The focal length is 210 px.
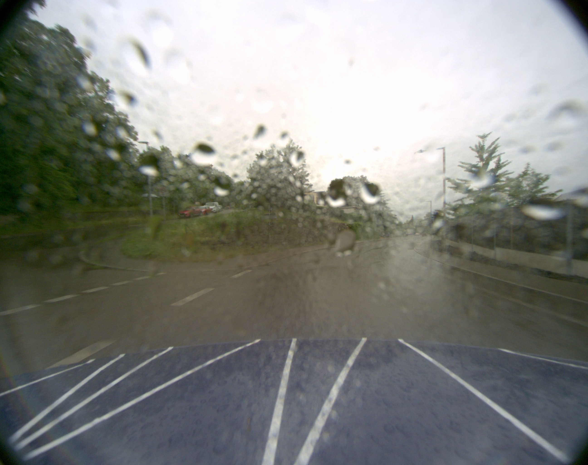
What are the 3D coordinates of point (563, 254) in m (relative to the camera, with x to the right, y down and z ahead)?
(9.30, 0.68, 7.16)

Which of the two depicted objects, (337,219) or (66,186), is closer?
(66,186)

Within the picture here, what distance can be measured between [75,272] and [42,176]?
51.7 ft

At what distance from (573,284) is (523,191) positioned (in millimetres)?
6033

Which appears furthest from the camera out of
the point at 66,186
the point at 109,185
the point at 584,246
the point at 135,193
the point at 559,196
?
the point at 135,193

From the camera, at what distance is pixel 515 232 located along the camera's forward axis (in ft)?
30.6

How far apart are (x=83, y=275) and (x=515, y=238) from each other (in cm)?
1754

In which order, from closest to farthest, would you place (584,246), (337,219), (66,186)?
1. (584,246)
2. (66,186)
3. (337,219)

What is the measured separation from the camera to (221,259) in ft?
35.8

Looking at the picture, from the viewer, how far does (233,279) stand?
295 inches

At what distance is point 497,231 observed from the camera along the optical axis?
10.6m

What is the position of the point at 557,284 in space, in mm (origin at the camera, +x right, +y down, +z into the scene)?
(8623, 1618, 6783)

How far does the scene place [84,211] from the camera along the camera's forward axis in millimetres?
19467

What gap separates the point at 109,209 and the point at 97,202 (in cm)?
116

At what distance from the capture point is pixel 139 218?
23080mm

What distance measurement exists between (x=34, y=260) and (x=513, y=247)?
68.8 feet

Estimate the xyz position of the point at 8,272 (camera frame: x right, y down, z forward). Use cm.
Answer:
(-971, 126, 699)

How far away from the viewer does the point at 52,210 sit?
16.7 meters

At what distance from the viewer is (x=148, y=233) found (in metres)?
12.0

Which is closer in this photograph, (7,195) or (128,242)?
(128,242)

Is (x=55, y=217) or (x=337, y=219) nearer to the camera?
(x=55, y=217)

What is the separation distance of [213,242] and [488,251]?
15.5 metres

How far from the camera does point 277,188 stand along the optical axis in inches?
1125
